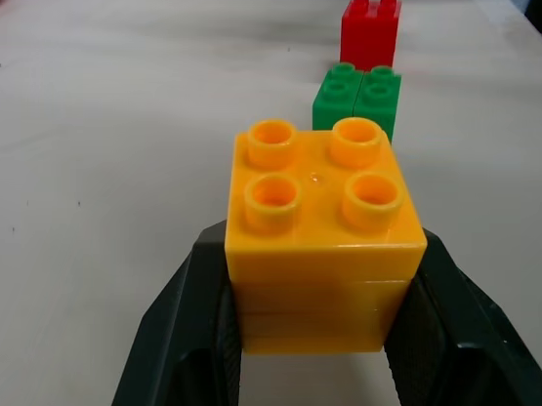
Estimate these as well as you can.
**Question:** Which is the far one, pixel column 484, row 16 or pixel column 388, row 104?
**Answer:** pixel column 484, row 16

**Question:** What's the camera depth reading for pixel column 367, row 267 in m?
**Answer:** 0.065 m

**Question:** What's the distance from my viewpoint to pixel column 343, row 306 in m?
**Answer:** 0.071 m

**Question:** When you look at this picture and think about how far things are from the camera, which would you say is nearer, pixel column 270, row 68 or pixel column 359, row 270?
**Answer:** pixel column 359, row 270

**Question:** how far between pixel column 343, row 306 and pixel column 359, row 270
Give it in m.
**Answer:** 0.010 m

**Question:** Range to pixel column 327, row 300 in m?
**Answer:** 0.070 m

